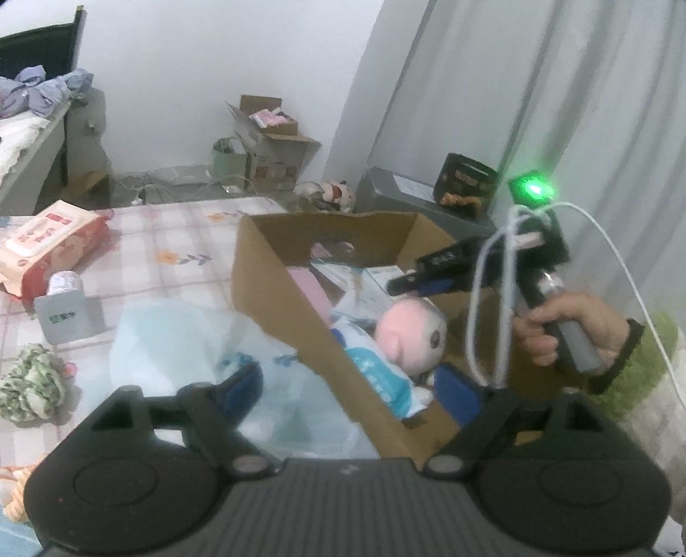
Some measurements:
Estimate the distance between the camera and the pink plush toy seen at (410, 334).

~31.5 cm

If you measured from the camera, how much farther would the brown cardboard box seen at (274, 294) be than pixel (192, 544)?

~23.9 cm

Given pixel (89, 200) and pixel (337, 13), return the one farther from the camera.

Pixel (337, 13)

So how far away from us is the blue-and-white soft pack seen at (376, 369) in this picture?

~28.8 cm

Which sits closer to the camera, pixel (431, 546) or pixel (470, 97), in this frame?

Pixel (431, 546)

i need the depth for pixel (215, 160)

~157.3 cm

What distance separates pixel (345, 8) from the camera?

~126.4 cm

Next, the distance between the brown cardboard box seen at (274, 294) and the blue-and-white soft pack seen at (376, 369).

~11.2 cm

